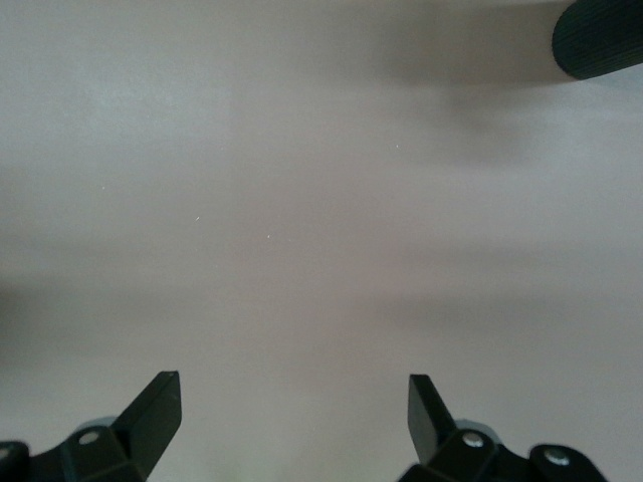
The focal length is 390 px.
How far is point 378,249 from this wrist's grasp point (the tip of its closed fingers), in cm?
38.9

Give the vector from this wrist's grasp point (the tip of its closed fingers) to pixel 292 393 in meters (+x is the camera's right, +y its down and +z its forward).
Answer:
(-0.036, 0.168, 0.423)

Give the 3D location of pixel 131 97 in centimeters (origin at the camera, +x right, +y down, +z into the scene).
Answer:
(-24.7, -18.6, 49.4)

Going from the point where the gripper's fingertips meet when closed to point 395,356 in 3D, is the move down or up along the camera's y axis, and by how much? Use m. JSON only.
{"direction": "down", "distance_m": 0.110}

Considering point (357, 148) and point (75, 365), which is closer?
point (357, 148)

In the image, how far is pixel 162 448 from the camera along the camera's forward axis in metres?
0.13

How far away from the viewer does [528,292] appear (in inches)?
21.85

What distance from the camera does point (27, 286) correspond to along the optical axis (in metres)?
0.55

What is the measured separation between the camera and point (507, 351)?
22.62 inches

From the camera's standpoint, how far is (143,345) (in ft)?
1.87

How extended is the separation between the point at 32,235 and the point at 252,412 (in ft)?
1.32

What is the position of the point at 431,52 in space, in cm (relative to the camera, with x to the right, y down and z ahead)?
(13.5, -23.9, 48.6)

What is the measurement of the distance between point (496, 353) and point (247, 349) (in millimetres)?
369

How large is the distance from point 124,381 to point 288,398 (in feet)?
0.82

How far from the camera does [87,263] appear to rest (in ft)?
1.78

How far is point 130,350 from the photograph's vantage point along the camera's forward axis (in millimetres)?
570

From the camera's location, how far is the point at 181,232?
0.53 metres

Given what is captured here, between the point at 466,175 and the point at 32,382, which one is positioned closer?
the point at 466,175

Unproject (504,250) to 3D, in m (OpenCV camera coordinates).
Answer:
(0.253, 0.011, 0.541)

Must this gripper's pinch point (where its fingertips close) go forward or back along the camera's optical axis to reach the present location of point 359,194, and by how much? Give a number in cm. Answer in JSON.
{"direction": "forward", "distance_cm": 36.0}

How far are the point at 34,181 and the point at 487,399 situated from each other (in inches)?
28.32

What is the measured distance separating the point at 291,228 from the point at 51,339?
39.3 centimetres

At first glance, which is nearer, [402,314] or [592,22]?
[592,22]

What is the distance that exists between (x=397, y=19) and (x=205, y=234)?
1.217 feet

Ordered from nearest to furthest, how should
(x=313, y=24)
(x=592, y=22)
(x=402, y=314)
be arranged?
(x=592, y=22)
(x=313, y=24)
(x=402, y=314)

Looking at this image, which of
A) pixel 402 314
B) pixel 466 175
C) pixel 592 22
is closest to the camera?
pixel 592 22

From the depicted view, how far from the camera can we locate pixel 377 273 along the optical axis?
0.55 meters
